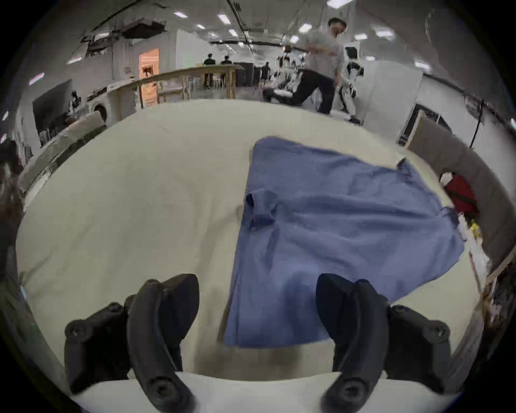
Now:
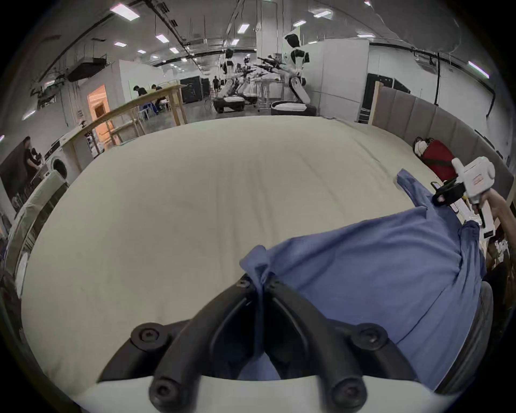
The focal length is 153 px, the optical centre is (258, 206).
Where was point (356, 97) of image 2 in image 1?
[400, 122]
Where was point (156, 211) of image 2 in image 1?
[222, 145]
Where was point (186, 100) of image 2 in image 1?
[237, 83]
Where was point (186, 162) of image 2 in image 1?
[247, 124]
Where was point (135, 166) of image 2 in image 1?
[195, 117]
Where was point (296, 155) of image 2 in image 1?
[339, 144]
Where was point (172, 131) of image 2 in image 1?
[228, 101]
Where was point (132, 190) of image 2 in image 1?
[195, 130]
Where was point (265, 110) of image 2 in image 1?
[310, 110]
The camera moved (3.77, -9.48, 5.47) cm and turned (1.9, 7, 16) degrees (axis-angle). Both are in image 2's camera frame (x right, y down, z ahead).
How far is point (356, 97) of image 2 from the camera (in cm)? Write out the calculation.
Match in image 1: (400, 122)
Lens distortion: too large to triangulate
Depth by eye ≈ 176.3 cm
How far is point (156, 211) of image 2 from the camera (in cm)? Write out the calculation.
Match in image 1: (222, 145)
Lens distortion: too large to triangulate
Depth by eye ≈ 23.0 cm
